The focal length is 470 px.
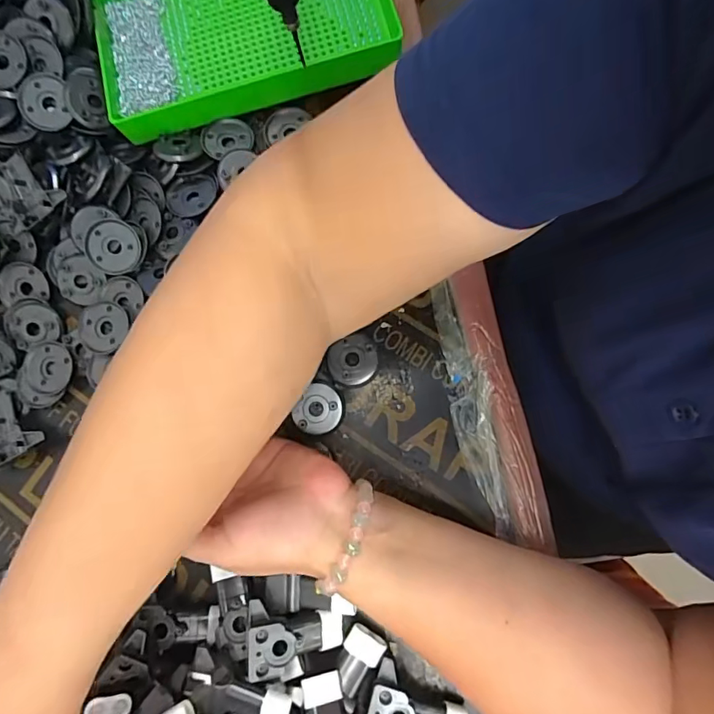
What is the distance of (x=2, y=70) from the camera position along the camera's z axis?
1.260 ft

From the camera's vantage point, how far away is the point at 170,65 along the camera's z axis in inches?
16.36

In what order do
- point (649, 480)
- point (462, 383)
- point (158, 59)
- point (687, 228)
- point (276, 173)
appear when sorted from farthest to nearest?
1. point (158, 59)
2. point (462, 383)
3. point (649, 480)
4. point (276, 173)
5. point (687, 228)

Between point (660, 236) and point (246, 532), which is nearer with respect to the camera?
point (660, 236)

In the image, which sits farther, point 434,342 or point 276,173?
point 434,342

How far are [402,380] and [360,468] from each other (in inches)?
2.90

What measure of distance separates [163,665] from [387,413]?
22.9 cm

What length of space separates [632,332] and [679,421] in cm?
4.7

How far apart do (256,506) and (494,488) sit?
171 mm

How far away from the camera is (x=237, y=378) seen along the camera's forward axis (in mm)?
224

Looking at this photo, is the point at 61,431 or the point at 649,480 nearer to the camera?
the point at 649,480

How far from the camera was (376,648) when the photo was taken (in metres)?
0.318

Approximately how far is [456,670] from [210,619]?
0.170 meters

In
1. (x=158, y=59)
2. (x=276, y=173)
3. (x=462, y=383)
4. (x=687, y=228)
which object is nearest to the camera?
(x=687, y=228)

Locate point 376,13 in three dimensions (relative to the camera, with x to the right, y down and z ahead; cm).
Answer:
(1.7, -29.8, 41.5)

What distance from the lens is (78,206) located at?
387 millimetres

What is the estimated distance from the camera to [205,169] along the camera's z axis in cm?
39.9

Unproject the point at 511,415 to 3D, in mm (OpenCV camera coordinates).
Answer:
(114, 43, 349)

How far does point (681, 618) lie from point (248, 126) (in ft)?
1.576

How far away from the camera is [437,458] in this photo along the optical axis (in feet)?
1.165

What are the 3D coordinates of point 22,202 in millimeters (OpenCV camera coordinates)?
(-269, -124, 381)

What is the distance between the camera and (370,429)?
0.362m

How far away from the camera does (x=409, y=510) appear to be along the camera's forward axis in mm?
295
